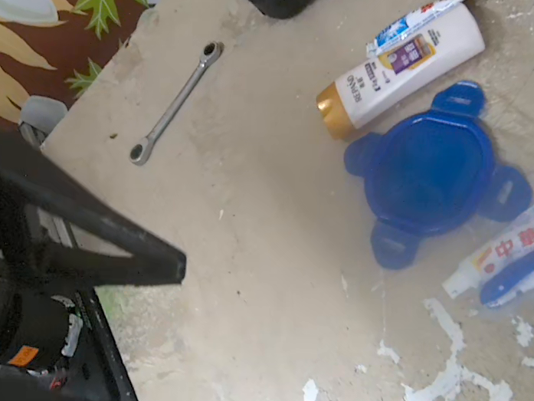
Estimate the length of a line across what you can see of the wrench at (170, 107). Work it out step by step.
Real span ≈ 14.0 cm
Edges: (133, 162), (217, 41)
Apparent span = sqrt((217 - 133)^2 + (162 - 41)^2) = 147 px
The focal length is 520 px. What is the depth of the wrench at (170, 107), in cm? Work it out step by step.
Distance = focal length * real span / apparent span = 520 * 14.0 / 147 = 49.5 cm
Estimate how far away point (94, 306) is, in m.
0.490
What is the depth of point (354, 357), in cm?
34.1
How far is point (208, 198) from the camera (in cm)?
45.6
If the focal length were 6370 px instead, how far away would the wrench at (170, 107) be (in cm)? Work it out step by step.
Distance = focal length * real span / apparent span = 6370 * 14.0 / 147 = 606.7 cm
